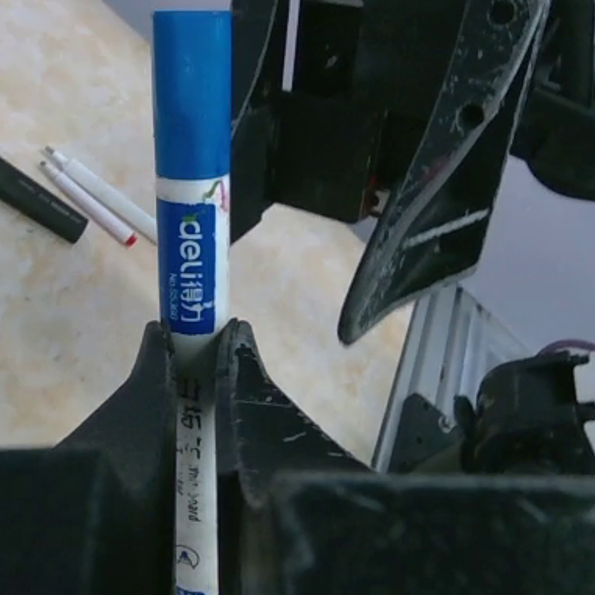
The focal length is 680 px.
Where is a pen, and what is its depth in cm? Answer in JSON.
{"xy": [191, 258], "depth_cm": 12.9}
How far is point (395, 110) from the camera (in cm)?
25.3
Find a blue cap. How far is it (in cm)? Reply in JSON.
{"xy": [194, 77], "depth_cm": 12.2}
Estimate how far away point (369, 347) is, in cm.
58.4
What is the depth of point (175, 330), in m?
0.13
